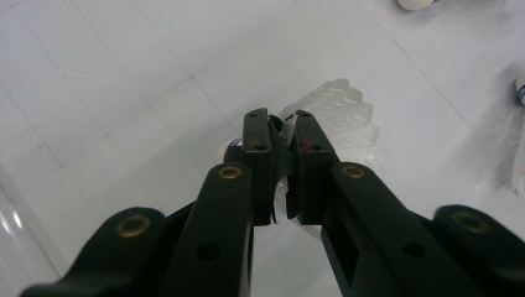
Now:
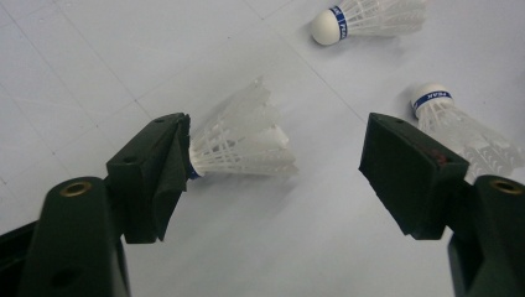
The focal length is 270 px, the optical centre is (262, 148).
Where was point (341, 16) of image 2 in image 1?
out of view
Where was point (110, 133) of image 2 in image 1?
[166, 113]
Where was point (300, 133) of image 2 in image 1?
[377, 118]
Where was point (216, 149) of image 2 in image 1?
moved
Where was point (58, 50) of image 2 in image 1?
[105, 16]
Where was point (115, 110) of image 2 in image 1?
[170, 88]
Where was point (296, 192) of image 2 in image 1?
hidden
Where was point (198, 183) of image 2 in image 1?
hidden
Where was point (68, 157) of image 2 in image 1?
[122, 140]
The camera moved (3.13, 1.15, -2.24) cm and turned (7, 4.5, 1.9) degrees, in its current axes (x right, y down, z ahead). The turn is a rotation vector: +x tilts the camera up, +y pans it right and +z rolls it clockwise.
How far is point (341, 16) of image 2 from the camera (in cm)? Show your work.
In image 1: out of view, so can't triangulate
Depth ≈ 20.1 cm
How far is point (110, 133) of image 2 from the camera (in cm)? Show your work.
In image 1: (166, 113)
Lens distortion: small
Without the rotation = (166, 113) rotated by (-7, -4.5, -1.9) degrees = (142, 149)
Parallax in x = 142 − 110 = 32 px
Pixels from centre = 142 − 262 = -120 px
Depth = (focal length × move right − pixels from centre × move ahead) ÷ parallax = (270 × 3.13 − (-120) × (-2.24)) ÷ 32 = (845.1 − 268.8) ÷ 32 = 576.3 ÷ 32 = 18.0 cm
